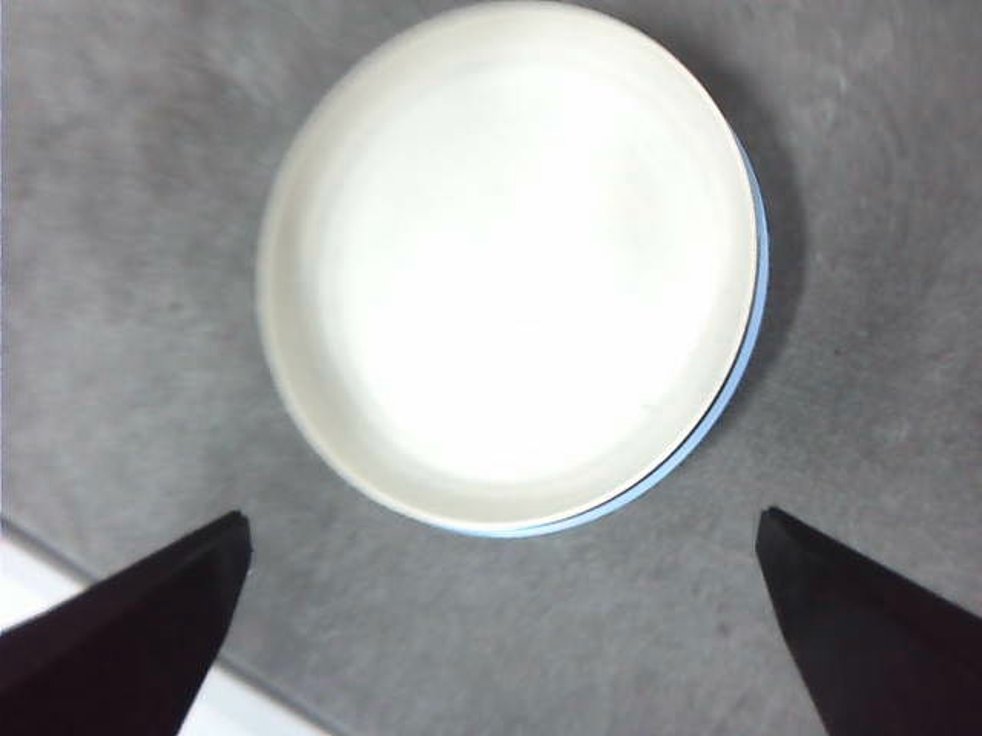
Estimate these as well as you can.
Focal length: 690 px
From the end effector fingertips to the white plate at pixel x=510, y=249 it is 18.8 cm.
